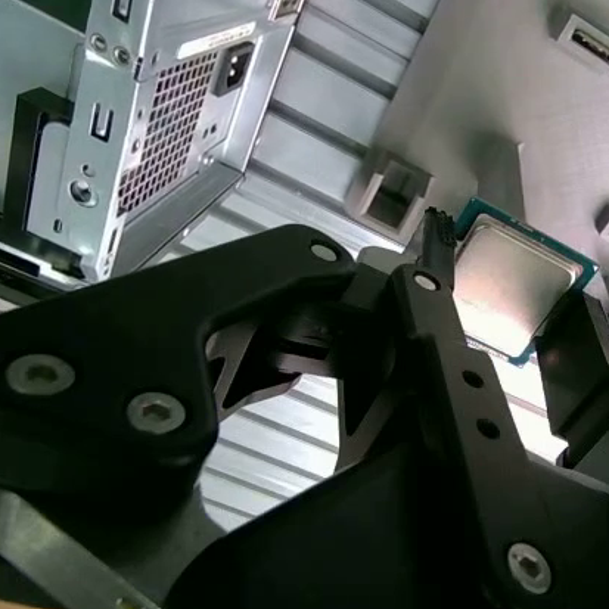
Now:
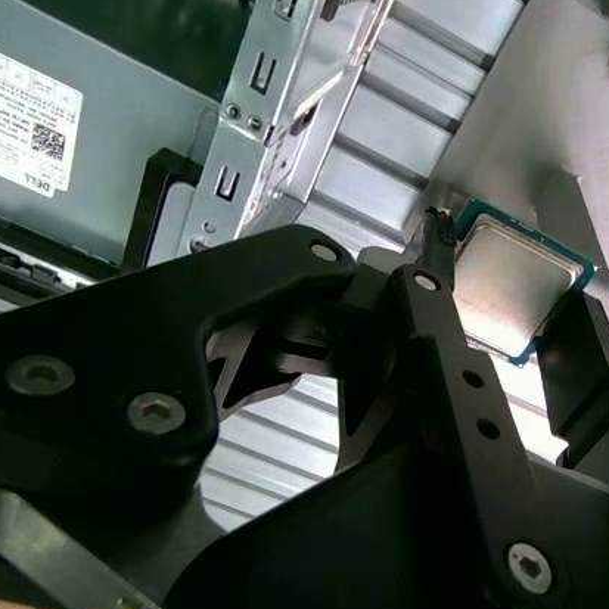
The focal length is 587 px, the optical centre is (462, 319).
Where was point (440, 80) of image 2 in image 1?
[374, 43]
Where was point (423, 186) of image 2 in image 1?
[363, 154]
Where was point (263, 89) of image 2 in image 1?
[125, 16]
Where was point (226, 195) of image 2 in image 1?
[102, 135]
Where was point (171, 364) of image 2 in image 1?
on the gripper
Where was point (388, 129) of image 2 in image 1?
[324, 94]
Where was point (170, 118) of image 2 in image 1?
[42, 55]
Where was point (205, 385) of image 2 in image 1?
on the gripper
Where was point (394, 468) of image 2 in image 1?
on the gripper
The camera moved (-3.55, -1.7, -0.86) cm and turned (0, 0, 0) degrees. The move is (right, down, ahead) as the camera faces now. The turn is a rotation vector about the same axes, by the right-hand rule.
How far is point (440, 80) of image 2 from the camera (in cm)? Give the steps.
Match in image 1: (374, 43)
Lens distortion: small
Without the rotation = (374, 43) rotated by (0, 0, 0) degrees = (374, 43)
Shift in x = 374 - 440 = -66 px
Pixels from centre = 374 - 462 = -88 px
Depth = (focal length * move right - pixels from centre * move ahead) / shift = (587 * (-3.55) - (-88) * (-0.86)) / (-66) = (-2083.85 - 75.68) / (-66) = -2159.53 / (-66) = 32.7 cm
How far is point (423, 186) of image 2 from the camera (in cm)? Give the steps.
Match in image 1: (363, 154)
Lens distortion: small
Without the rotation = (363, 154) rotated by (0, 0, 0) degrees = (363, 154)
Shift in x = 363 - 423 = -60 px
Pixels from centre = 363 - 462 = -99 px
Depth = (focal length * move right - pixels from centre * move ahead) / shift = (587 * (-3.55) - (-99) * (-0.86)) / (-60) = (-2083.85 - 85.14) / (-60) = -2168.99 / (-60) = 36.1 cm
